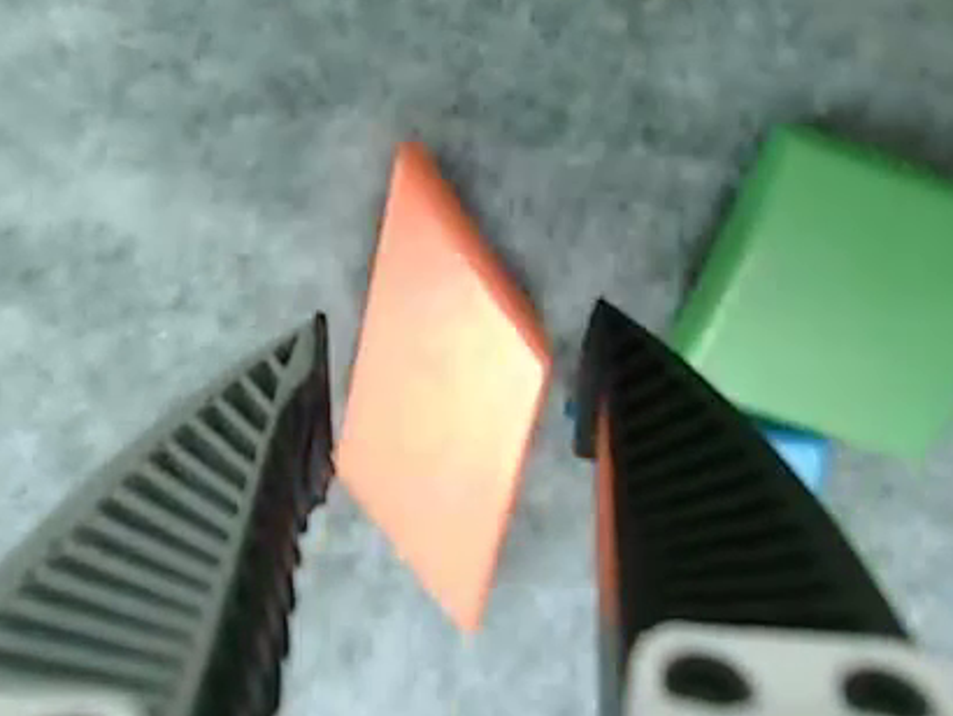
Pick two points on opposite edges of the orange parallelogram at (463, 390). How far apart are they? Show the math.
Real span ≈ 2.8 cm
Edge pixels: (353, 367), (542, 407)
Apparent span = √((542 - 353)² + (407 - 367)²) = 193 px
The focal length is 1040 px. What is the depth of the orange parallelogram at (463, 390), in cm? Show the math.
Distance from the camera = focal length × real span / apparent span = 1040 × 2.8 / 193 = 15.1 cm
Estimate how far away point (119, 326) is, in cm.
15.5
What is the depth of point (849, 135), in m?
0.136
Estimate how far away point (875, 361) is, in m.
0.140
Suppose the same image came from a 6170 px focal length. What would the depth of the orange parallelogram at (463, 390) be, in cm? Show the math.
Distance from the camera = focal length × real span / apparent span = 6170 × 2.8 / 193 = 89.5 cm
